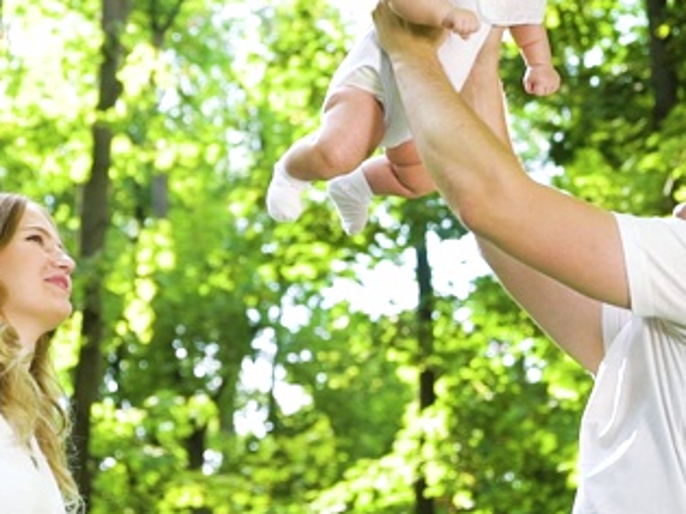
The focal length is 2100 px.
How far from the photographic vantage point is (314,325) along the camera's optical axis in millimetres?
28188

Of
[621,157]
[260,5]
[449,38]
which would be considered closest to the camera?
[449,38]

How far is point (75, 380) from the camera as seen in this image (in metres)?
18.1

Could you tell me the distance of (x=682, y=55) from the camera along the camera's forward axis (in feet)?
50.1

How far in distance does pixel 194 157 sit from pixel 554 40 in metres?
7.57

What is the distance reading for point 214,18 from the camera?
30119 mm

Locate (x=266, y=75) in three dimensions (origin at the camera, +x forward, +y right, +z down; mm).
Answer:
(18143, -659, -1573)

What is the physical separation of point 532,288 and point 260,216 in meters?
19.2

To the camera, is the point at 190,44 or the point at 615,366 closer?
the point at 615,366

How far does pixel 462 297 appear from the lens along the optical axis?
1882 centimetres

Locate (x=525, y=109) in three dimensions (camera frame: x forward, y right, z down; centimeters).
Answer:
(1773, 154, -124)

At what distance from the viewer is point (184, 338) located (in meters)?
26.6

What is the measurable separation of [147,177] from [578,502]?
2036 centimetres

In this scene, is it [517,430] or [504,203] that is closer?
[504,203]

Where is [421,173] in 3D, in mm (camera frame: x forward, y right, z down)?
(4378, 163, -175)

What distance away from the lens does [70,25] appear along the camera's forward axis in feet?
69.7

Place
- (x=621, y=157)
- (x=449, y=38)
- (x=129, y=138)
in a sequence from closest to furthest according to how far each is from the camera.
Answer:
(x=449, y=38) → (x=621, y=157) → (x=129, y=138)

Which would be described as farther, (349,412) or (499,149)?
(349,412)

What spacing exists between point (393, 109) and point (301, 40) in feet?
46.4

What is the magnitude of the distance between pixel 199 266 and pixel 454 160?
74.2ft

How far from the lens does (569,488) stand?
16.7 m

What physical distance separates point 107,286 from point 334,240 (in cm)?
202

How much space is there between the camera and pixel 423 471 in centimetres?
1765
